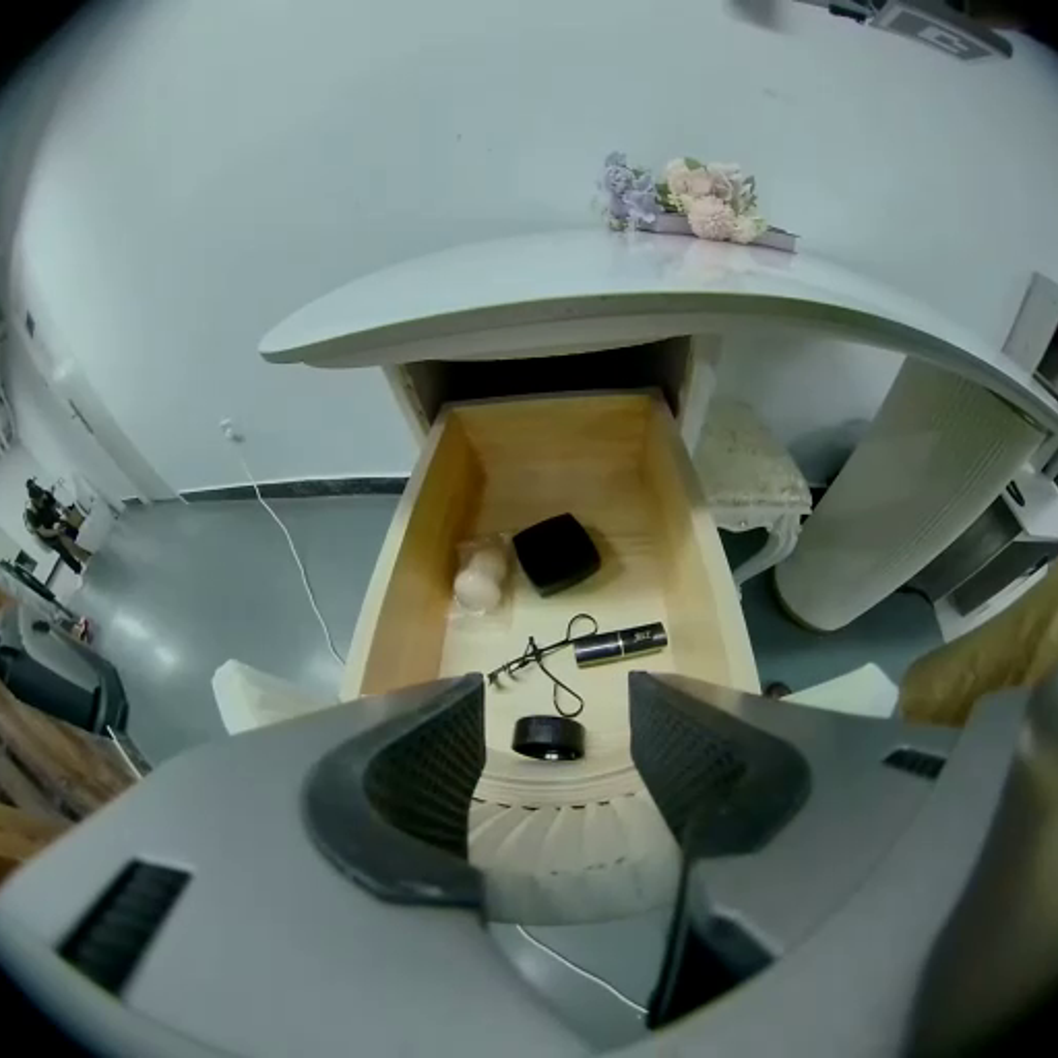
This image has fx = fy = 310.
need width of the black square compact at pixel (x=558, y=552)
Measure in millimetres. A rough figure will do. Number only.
68
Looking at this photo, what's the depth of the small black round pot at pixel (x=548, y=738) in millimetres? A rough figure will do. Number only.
183
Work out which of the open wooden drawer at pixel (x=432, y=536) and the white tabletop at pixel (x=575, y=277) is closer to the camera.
white tabletop
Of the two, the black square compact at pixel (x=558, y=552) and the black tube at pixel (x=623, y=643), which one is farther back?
black square compact
